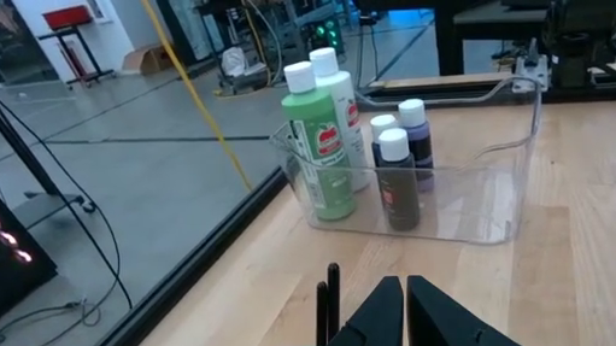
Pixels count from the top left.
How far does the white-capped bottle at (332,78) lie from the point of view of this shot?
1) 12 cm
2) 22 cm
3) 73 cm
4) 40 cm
4
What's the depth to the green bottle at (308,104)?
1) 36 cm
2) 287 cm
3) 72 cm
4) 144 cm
1
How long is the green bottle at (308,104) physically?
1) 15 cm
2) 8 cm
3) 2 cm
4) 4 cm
1
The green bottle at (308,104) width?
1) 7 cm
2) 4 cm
2
